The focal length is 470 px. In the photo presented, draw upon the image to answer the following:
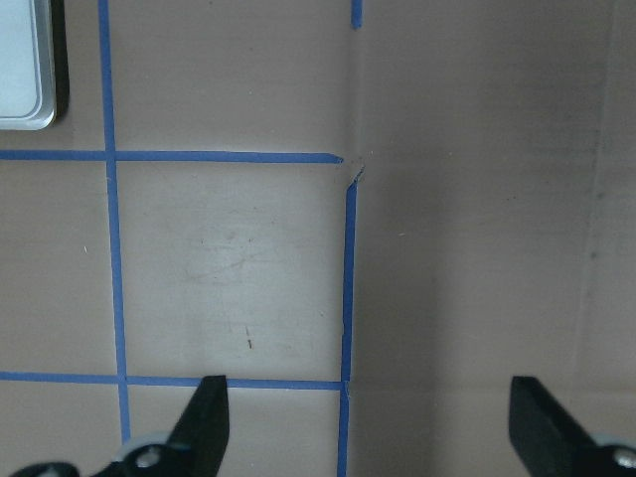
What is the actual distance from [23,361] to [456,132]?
1.665 ft

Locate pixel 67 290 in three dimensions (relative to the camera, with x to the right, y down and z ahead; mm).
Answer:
(-267, 55, 478)

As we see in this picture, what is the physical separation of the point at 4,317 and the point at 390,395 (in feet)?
1.36

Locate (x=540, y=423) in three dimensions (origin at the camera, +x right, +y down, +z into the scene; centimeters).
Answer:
(5.4, 4.7, 11.6)

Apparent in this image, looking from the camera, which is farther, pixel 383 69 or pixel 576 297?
pixel 576 297

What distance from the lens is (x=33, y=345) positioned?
491 mm

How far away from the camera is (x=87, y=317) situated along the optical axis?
19.06 inches

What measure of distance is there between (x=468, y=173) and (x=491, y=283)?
0.380 feet

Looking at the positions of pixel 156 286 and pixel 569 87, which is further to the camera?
pixel 156 286

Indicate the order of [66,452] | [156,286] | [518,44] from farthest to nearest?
[66,452], [156,286], [518,44]

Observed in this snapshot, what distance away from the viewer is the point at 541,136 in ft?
1.46

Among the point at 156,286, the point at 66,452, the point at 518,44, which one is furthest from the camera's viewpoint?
the point at 66,452

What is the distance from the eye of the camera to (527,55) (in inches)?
16.87

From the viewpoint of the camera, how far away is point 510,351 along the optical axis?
490 millimetres

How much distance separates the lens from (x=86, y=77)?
436 mm

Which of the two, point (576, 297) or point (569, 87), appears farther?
point (576, 297)

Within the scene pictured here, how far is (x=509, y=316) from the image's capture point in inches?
18.96

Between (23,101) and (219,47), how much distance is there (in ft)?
0.60

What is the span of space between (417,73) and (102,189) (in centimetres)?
32.4

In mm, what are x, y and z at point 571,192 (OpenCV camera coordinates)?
(241, -44, 454)

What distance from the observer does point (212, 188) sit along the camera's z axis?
17.97 inches

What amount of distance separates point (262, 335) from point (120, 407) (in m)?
0.18

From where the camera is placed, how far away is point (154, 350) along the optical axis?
1.612 ft
